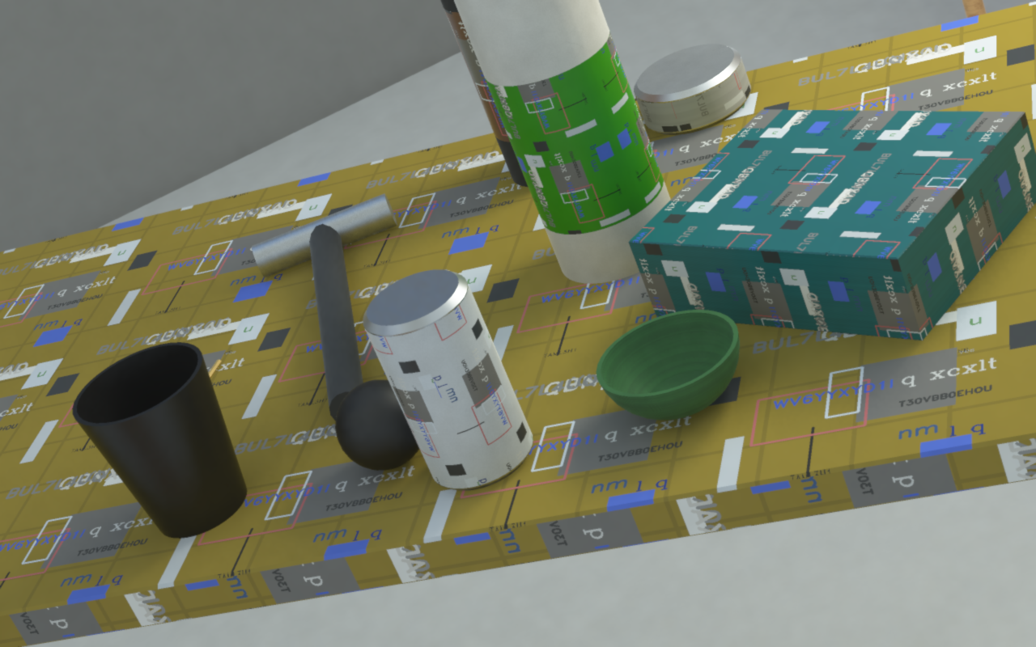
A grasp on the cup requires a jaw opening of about 0.08 meters.
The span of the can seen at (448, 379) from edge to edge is 0.06 meters.
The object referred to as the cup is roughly 0.12 meters long.
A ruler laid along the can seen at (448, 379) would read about 0.13 meters.
